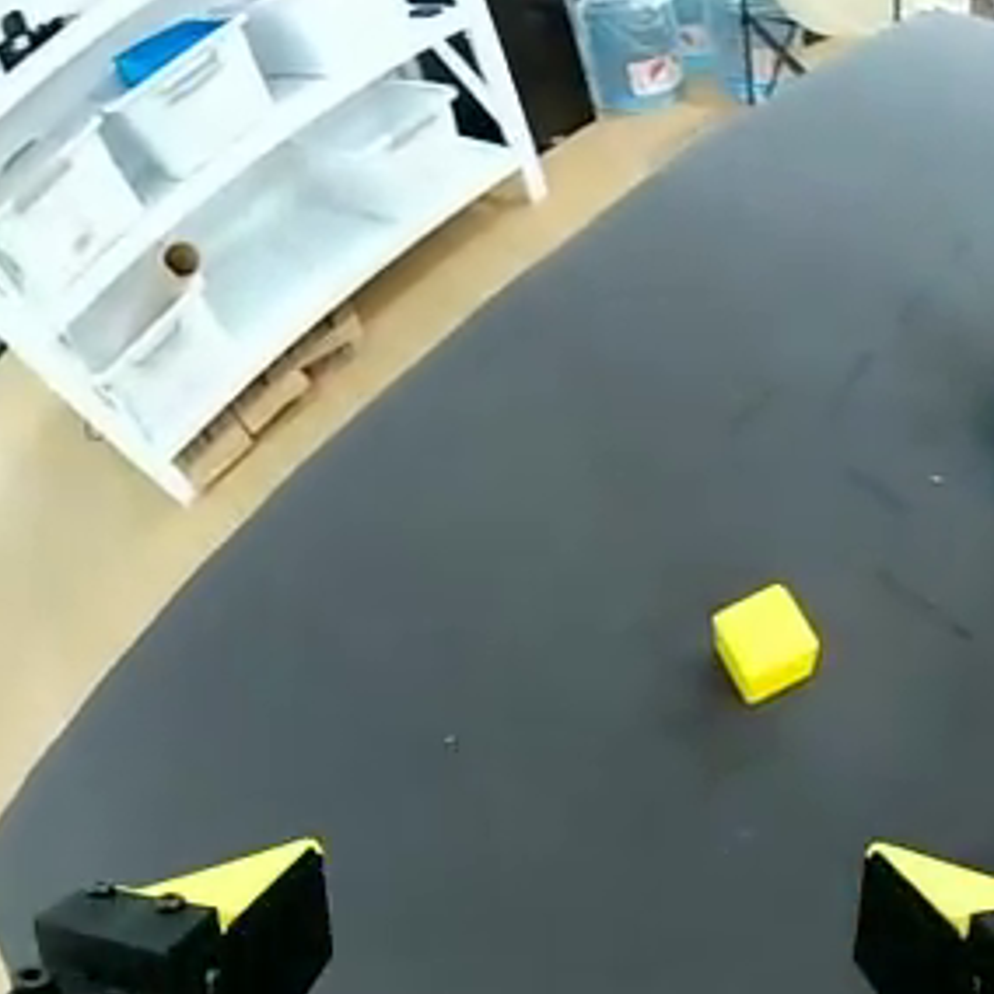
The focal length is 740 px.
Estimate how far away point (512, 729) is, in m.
0.31
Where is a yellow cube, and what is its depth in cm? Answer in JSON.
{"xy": [761, 638], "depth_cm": 27.5}
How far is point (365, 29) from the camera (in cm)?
111.8
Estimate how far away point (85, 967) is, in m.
0.06
